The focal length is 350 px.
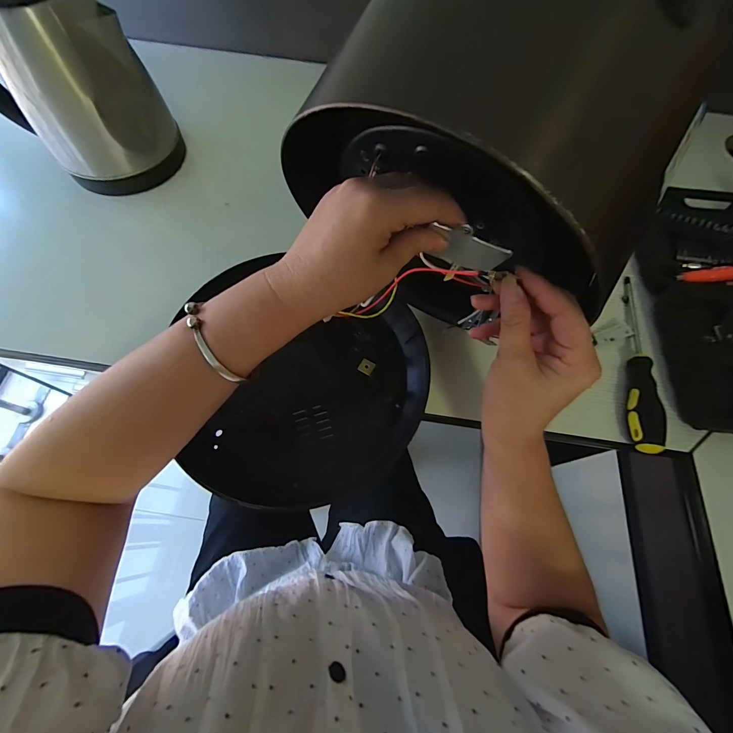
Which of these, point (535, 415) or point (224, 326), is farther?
point (535, 415)

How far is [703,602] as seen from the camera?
12.77 inches

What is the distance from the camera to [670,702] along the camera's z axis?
21.9cm

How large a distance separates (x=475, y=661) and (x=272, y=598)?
149mm

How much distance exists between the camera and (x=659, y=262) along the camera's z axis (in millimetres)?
437

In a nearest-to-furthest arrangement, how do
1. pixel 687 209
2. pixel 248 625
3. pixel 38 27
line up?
1. pixel 248 625
2. pixel 38 27
3. pixel 687 209

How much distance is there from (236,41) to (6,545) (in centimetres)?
110.7

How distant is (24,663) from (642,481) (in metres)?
0.58

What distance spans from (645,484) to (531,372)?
351 millimetres

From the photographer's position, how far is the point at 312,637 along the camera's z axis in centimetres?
23.5

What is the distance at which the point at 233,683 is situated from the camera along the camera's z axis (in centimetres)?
19.2

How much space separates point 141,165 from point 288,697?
0.57m

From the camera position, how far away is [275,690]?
0.20 m

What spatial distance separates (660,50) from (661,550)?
46.4cm

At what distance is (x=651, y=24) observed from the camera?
0.18 metres

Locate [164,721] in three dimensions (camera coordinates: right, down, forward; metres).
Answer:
(-0.106, 0.186, 0.183)

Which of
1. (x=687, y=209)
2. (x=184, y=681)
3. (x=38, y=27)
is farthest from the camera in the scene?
(x=687, y=209)

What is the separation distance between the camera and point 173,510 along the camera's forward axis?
2074 millimetres

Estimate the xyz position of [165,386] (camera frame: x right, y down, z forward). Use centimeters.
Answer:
(-12.4, 1.3, 21.4)

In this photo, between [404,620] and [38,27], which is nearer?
[404,620]

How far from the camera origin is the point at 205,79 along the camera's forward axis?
53.5cm

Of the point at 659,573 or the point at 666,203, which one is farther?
the point at 666,203

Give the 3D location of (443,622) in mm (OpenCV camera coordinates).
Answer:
(59, 197, 268)
